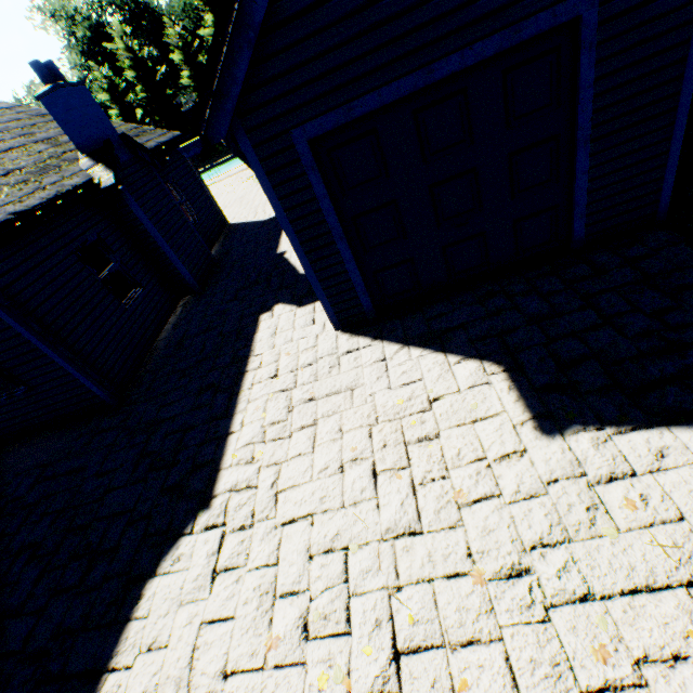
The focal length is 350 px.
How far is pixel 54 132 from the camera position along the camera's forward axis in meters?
9.26

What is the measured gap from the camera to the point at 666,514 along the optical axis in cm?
269

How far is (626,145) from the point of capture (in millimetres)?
4449

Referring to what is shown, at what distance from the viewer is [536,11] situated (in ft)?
11.8

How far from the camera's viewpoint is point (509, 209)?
496 centimetres

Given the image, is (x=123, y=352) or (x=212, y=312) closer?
(x=123, y=352)

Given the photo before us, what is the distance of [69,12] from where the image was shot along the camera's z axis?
43812 millimetres

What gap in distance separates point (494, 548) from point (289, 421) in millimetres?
2926

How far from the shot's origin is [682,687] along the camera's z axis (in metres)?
2.08

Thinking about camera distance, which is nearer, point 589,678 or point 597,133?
point 589,678

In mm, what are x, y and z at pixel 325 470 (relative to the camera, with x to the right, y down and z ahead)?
(-250, 1470, 4109)

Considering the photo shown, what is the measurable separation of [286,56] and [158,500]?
5672mm

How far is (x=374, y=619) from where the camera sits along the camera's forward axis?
2.88 metres

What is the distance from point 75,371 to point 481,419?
23.1 ft

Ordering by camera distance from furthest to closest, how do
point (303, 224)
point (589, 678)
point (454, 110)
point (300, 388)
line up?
point (300, 388) > point (303, 224) > point (454, 110) > point (589, 678)

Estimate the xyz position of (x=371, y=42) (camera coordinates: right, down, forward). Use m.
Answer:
(0.27, -3.25, 3.71)

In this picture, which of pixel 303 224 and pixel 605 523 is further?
pixel 303 224

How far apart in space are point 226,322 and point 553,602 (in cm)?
735

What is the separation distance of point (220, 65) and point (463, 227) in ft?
11.7

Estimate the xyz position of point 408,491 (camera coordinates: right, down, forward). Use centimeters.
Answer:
(64, 149, 356)

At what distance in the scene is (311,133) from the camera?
13.8 feet

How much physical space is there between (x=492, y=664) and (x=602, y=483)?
168 centimetres

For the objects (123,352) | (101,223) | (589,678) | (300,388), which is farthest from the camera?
(101,223)
